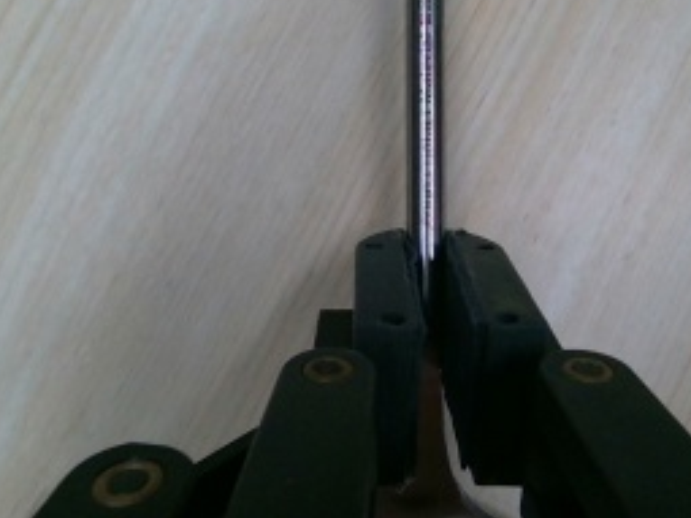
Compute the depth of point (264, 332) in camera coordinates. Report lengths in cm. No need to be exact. 11 cm or so.
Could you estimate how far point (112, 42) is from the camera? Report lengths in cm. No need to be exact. Depth: 12 cm.
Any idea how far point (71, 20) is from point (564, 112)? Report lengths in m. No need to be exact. Estimated: 0.10 m.
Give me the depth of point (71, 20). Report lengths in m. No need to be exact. Its depth is about 0.12 m.
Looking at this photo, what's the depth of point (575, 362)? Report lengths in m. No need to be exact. That's 0.07 m.
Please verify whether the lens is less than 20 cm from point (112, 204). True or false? True
